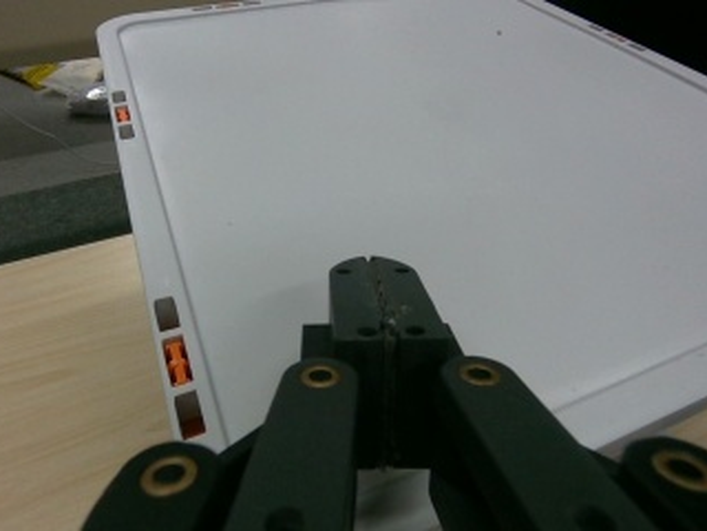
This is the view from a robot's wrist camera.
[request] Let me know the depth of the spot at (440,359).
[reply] 7.5 centimetres
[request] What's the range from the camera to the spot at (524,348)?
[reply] 9.7 centimetres
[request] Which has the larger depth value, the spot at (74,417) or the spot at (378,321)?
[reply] the spot at (74,417)
